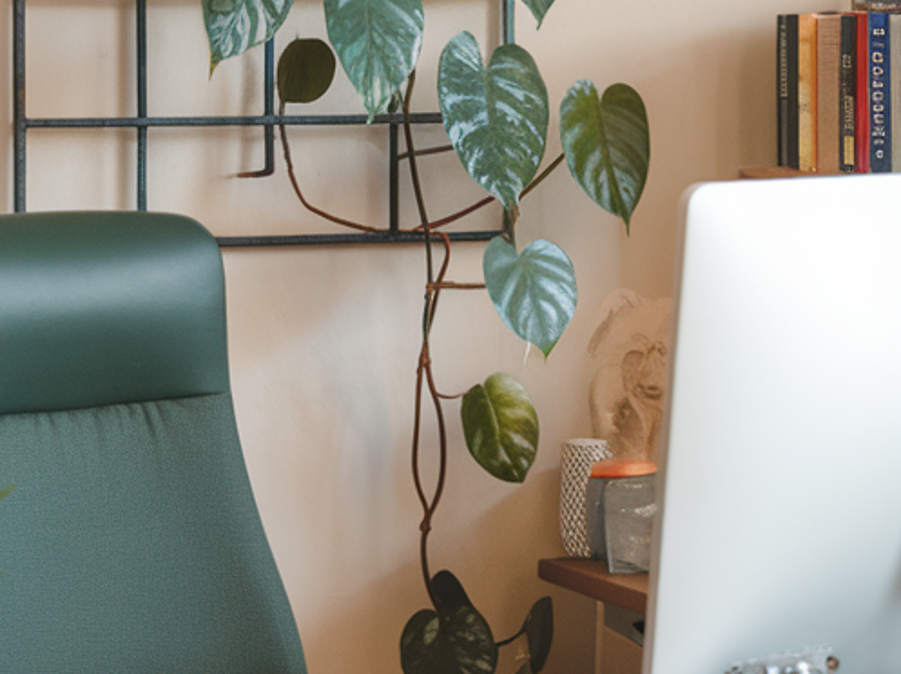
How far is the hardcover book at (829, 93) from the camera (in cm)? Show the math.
Edges: (828, 13), (828, 175)
Real size ≈ 23.4 cm
Size in pixels = 175 − 13 = 162 px
Focal length ≈ 1990 px
Depth = focal length × real size ÷ size in pixels = 1990 × 23.4 ÷ 162 = 287.4 cm
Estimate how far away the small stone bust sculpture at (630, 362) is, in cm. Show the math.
Edges: (633, 290), (617, 456)
Real size ≈ 24.6 cm
Size in pixels = √((633 − 617)² + (456 − 290)²) = 167 px
Depth = focal length × real size ÷ size in pixels = 1990 × 24.6 ÷ 167 = 293.1 cm
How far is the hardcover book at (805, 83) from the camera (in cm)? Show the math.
Edges: (807, 13), (806, 173)
Real size ≈ 23.3 cm
Size in pixels = √((807 − 806)² + (173 − 13)²) = 160 px
Depth = focal length × real size ÷ size in pixels = 1990 × 23.3 ÷ 160 = 289.8 cm
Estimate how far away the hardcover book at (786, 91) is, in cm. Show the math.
Edges: (786, 13), (786, 168)
Real size ≈ 22.7 cm
Size in pixels = 168 − 13 = 155 px
Depth = focal length × real size ÷ size in pixels = 1990 × 22.7 ÷ 155 = 291.4 cm
